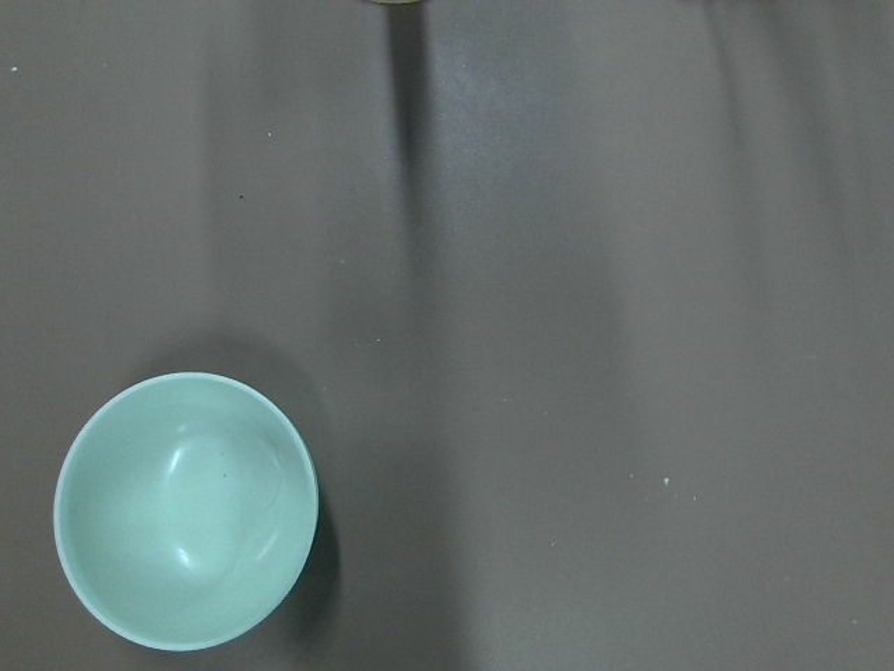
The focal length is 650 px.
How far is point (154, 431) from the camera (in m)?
0.359
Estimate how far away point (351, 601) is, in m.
0.364
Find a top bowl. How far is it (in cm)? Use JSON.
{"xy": [185, 509], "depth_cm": 37.1}
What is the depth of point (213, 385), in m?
0.337
